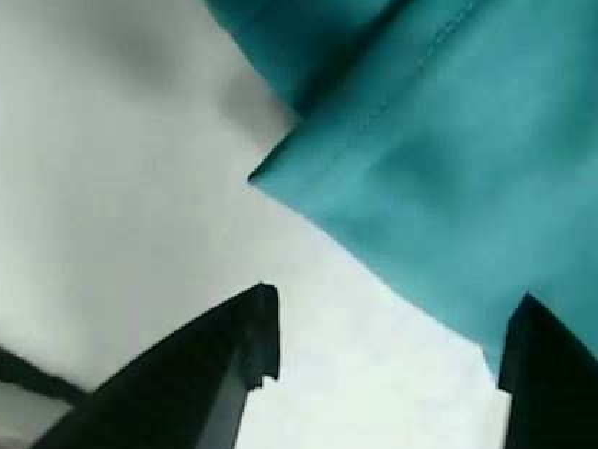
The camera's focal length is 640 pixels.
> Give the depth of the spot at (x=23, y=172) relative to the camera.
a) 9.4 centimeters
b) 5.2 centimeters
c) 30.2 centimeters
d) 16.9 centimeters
d) 16.9 centimeters
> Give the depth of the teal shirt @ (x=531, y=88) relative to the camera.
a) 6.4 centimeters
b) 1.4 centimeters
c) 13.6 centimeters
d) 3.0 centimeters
c) 13.6 centimeters
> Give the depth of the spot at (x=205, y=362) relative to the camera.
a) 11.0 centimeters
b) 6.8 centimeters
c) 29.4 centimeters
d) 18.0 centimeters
a) 11.0 centimeters
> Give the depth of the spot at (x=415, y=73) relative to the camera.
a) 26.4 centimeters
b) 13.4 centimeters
b) 13.4 centimeters
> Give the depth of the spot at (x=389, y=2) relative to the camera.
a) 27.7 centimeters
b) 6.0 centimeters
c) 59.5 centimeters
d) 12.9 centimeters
d) 12.9 centimeters
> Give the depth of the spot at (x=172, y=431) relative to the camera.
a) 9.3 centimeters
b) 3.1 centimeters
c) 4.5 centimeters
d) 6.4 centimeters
a) 9.3 centimeters
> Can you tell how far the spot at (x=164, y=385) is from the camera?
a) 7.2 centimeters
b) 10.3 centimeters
b) 10.3 centimeters
